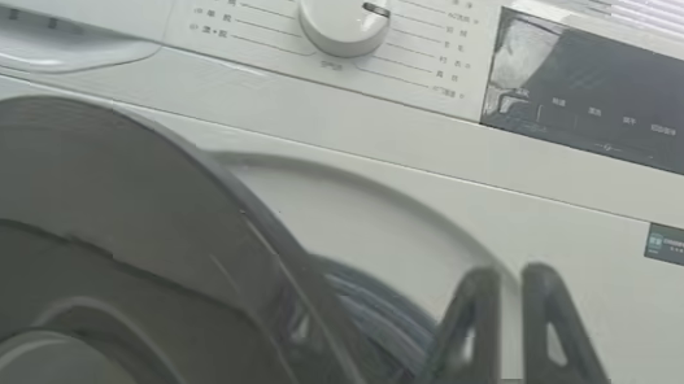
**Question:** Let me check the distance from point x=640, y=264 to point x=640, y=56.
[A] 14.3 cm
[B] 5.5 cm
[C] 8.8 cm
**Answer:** A

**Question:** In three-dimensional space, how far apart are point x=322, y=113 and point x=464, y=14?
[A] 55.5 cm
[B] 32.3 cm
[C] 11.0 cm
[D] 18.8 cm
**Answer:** C

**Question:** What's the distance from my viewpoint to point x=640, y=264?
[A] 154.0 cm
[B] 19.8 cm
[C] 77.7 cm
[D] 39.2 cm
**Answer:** D

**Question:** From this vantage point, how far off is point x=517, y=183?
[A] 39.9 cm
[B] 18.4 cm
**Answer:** A

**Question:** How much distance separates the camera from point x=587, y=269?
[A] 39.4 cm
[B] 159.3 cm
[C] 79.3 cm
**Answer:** A

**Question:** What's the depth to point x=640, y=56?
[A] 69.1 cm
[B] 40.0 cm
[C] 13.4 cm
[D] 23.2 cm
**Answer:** B

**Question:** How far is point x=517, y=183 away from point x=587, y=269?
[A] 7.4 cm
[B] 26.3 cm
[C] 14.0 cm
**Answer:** A

